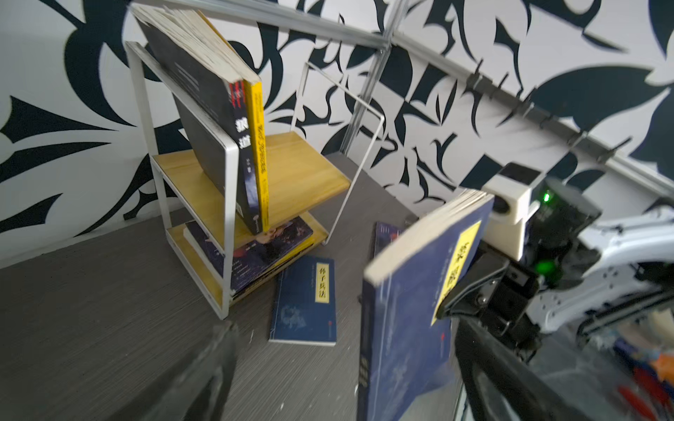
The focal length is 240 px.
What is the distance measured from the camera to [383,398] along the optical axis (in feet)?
0.54

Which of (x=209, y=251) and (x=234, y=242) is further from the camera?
(x=209, y=251)

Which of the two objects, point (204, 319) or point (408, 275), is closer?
point (408, 275)

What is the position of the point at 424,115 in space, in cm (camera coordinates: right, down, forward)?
(28.9, -29.1, 84.1)

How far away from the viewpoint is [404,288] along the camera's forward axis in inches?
5.00

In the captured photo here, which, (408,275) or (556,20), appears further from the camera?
(556,20)

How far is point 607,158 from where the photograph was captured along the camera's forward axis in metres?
0.59

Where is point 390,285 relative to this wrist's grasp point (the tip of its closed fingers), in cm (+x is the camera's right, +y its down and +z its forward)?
(2.3, -1.3, 1.9)

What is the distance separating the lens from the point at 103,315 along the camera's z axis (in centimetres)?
37.9

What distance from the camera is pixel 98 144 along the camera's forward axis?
0.41 meters

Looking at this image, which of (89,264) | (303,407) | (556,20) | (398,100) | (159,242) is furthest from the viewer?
(398,100)

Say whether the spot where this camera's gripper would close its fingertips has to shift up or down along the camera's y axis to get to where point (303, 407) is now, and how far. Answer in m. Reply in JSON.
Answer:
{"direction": "down", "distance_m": 0.268}

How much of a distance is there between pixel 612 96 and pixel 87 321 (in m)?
1.14

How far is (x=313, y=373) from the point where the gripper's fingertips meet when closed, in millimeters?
417

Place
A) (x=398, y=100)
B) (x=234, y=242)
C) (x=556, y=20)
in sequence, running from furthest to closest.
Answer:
1. (x=398, y=100)
2. (x=556, y=20)
3. (x=234, y=242)

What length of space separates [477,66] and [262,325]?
0.85 metres

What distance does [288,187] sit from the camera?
0.43m

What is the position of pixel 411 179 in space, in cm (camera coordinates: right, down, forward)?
(27.1, -8.9, 94.5)

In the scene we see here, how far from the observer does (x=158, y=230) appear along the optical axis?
507 millimetres

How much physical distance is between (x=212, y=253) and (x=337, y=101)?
0.66 m

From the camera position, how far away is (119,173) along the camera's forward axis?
46.1 cm

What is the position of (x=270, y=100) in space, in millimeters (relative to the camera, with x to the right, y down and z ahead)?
(-200, -262, 646)

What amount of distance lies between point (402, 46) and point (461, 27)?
7.13 inches

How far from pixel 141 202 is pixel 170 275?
0.18 m

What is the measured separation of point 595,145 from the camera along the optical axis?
1.948 ft

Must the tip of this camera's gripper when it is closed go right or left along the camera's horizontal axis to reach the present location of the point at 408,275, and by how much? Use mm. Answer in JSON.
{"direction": "right", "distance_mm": 35}

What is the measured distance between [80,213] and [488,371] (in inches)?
25.71
